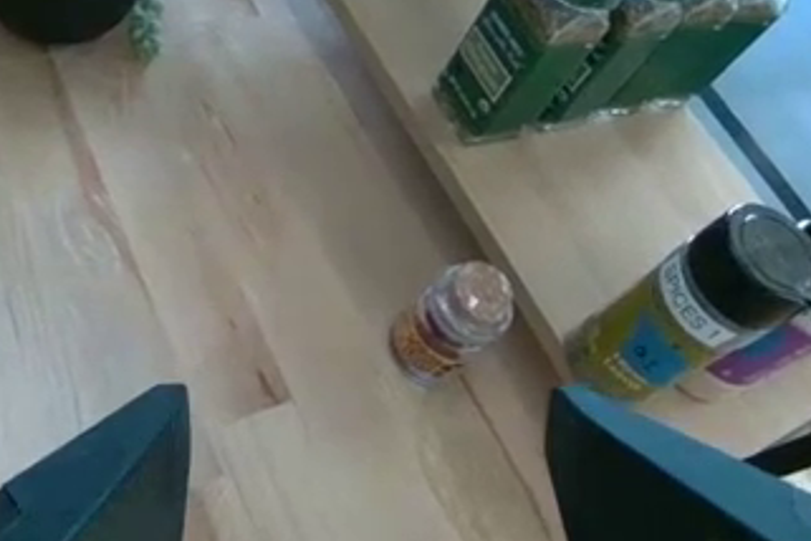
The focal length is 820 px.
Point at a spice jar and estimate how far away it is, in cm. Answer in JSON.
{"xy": [458, 317], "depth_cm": 35.6}
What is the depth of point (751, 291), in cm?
28.6
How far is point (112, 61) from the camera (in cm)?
43.7
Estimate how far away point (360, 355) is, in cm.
39.3
